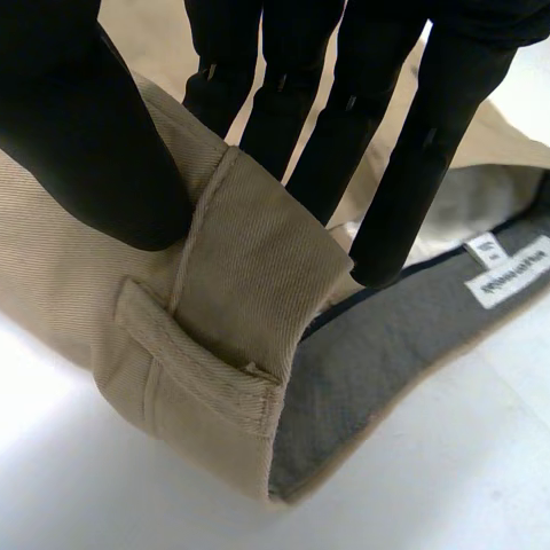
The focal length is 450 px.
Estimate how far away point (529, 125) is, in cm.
37.3
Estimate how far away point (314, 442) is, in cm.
17.2
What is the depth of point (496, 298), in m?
0.238
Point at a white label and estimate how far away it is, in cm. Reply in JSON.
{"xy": [519, 269], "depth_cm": 25.6}
